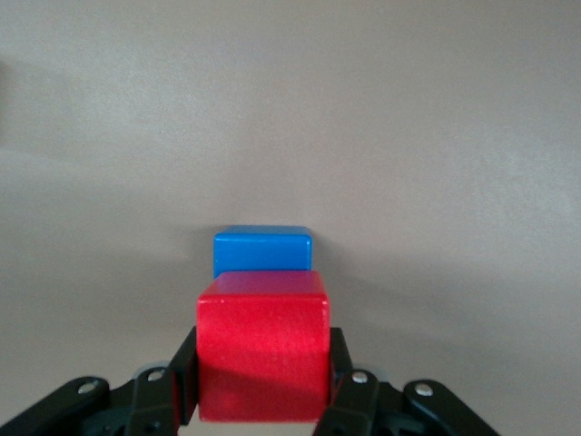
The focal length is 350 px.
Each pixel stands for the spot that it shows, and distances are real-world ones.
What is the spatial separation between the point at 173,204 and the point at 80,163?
0.208 feet

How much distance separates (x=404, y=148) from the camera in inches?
8.57

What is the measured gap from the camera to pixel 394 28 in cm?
21.2

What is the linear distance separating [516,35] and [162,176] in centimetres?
23.4

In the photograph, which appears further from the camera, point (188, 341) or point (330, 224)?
point (330, 224)

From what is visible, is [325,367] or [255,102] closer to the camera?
[325,367]

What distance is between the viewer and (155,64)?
0.212 meters

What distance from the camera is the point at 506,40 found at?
21.3cm

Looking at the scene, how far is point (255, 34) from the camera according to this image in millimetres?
211

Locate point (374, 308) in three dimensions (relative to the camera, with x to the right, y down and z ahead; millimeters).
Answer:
(53, 57, 226)

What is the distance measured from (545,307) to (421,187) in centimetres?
11.4

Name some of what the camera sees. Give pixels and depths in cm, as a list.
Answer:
- red block (262, 346): 13.4 cm
- blue cube (262, 250): 17.9 cm

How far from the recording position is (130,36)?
0.211 meters

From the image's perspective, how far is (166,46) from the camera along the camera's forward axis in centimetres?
21.2

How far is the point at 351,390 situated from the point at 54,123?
0.226 meters

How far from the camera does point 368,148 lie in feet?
0.713

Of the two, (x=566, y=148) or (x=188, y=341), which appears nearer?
(x=188, y=341)

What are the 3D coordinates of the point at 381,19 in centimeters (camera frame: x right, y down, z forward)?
(5.4, -12.1, 21.1)
